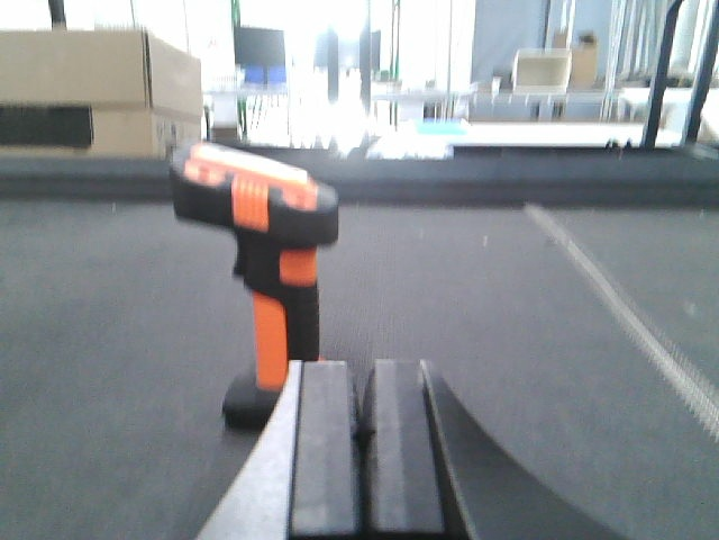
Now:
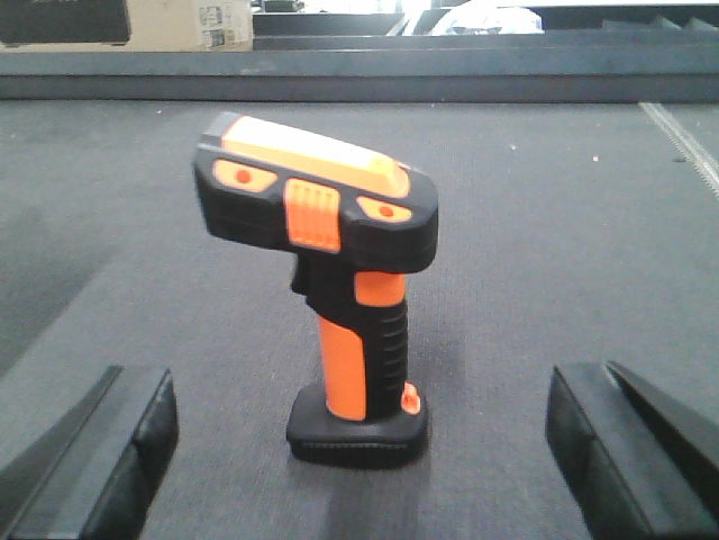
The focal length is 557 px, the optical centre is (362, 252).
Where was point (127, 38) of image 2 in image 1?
[89, 146]
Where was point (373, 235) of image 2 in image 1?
[291, 217]
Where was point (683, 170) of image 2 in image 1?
[552, 248]
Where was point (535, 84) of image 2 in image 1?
[440, 190]
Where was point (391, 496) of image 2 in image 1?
hidden
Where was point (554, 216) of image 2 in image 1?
[449, 277]
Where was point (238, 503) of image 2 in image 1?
[179, 458]
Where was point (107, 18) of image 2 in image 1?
[71, 127]
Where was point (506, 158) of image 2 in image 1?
[415, 240]
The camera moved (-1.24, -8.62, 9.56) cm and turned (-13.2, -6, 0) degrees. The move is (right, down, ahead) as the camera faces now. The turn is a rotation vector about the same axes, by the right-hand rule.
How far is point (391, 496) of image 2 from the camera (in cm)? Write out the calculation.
In image 1: hidden, so can't triangulate
Depth by eye ≈ 29.2 cm
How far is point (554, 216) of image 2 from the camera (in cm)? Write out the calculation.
In image 1: (449, 277)
Lens distortion: small
Corrected for the turn = (449, 277) rotated by (13.2, 6, 0) degrees = (512, 146)
Parallax in y = 146 − 216 = -70 px
Pixels from centre = 146 − 252 = -106 px
Depth = (focal length × move down − pixels from centre × move ahead) / parallax = (557 × (-8.62) − (-106) × 9.56) / (-70) = (-4801.34 − (-1013.36)) / (-70) = -3787.98 / (-70) = 54.1 cm
